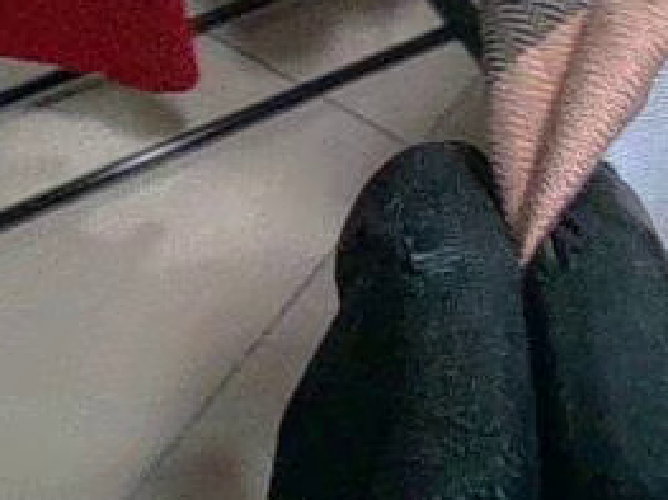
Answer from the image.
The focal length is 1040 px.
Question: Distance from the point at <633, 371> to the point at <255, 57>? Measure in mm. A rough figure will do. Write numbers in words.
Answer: one thousand sixty-five millimetres

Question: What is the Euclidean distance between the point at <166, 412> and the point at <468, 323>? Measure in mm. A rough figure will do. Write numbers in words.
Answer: eight hundred seventy-one millimetres

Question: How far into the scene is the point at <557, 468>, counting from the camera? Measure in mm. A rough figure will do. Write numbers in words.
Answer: sixty-three millimetres

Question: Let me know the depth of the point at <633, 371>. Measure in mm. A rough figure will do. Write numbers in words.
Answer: sixty-three millimetres

